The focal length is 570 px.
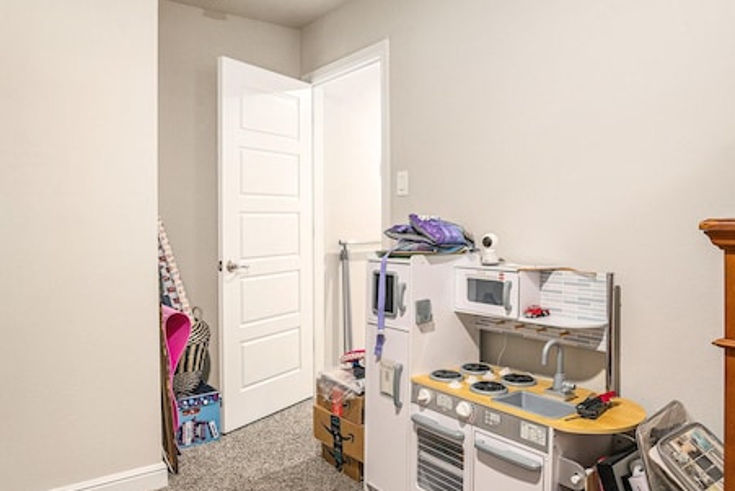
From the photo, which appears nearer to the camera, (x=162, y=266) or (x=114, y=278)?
(x=114, y=278)

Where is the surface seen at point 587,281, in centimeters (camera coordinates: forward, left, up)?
(222, -84, -13)

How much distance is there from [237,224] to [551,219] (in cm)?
188

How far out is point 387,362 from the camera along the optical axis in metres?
2.56

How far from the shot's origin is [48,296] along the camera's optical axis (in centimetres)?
243

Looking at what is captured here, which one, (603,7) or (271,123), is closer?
(603,7)

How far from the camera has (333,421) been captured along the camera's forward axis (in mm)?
2891

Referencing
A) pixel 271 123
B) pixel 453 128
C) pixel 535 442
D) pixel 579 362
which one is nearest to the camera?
pixel 535 442

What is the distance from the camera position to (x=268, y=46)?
13.0ft

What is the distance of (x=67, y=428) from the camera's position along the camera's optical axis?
250cm

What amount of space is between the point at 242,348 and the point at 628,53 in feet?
8.51

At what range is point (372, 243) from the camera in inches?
176

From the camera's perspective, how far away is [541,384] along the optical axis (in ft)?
7.78

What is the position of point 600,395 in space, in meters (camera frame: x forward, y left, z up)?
(2.13, -0.84, -0.54)

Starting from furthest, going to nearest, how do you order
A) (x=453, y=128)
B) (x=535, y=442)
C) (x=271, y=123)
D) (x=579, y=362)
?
1. (x=271, y=123)
2. (x=453, y=128)
3. (x=579, y=362)
4. (x=535, y=442)

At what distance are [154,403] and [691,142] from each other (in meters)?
2.51

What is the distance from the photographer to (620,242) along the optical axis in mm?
2190

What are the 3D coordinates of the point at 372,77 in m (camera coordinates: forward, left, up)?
(4.33, -0.04, 1.29)

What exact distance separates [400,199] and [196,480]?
1767 millimetres

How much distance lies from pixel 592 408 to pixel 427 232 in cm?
97

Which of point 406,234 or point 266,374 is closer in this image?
point 406,234

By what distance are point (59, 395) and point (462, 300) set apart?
5.88 ft

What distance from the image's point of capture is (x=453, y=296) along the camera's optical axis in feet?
8.51
